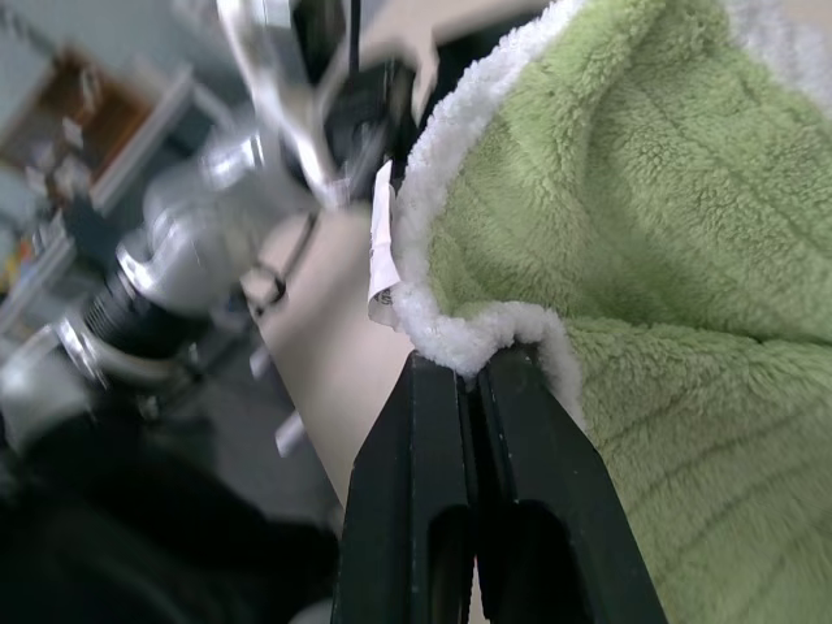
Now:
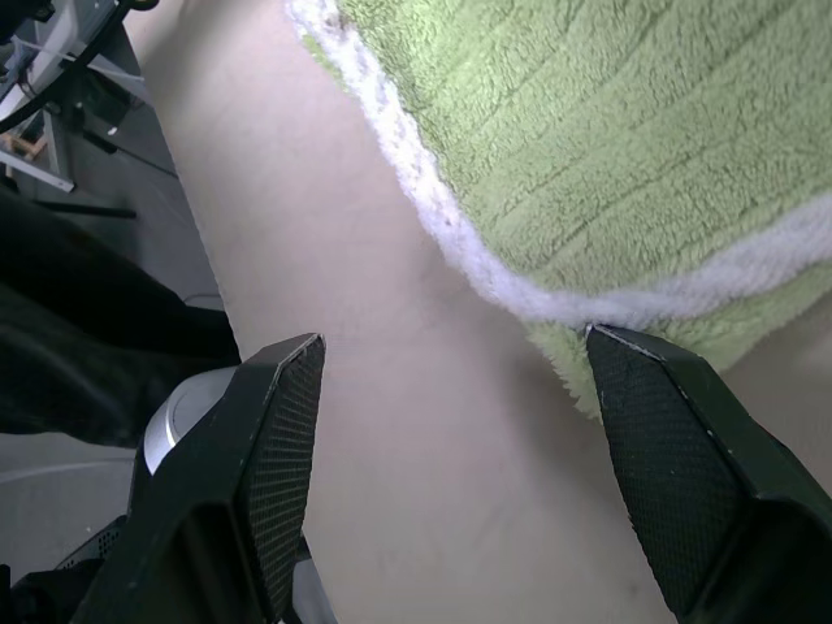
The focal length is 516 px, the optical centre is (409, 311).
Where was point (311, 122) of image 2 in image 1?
hidden
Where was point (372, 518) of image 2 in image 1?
out of view
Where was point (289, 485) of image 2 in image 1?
on the gripper
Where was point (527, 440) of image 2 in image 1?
out of view
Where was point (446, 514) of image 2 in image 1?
out of view
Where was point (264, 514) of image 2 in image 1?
on the gripper
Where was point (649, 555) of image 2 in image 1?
on the gripper
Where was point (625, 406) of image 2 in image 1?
on the gripper
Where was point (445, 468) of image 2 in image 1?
out of view
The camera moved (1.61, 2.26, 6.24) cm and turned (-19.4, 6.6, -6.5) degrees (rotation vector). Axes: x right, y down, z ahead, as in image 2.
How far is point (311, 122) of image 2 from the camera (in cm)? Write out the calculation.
In image 1: hidden, so can't triangulate
Depth by eye ≈ 19.2 cm
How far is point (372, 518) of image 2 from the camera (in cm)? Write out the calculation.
In image 1: out of view, so can't triangulate
Depth by eye ≈ 13.5 cm
